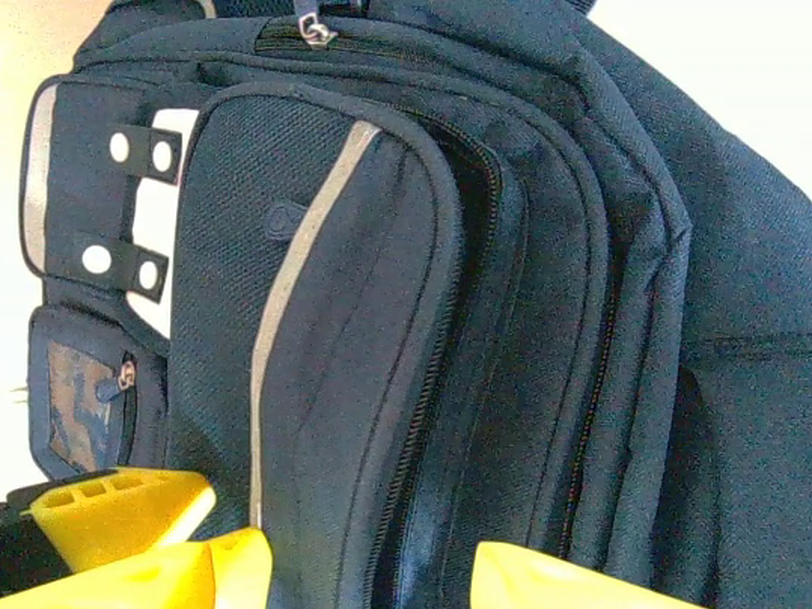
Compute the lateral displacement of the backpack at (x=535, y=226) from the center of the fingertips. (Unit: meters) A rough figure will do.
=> Right 0.06 meters.
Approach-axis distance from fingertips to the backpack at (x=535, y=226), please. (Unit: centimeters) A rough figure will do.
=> 11 centimeters.
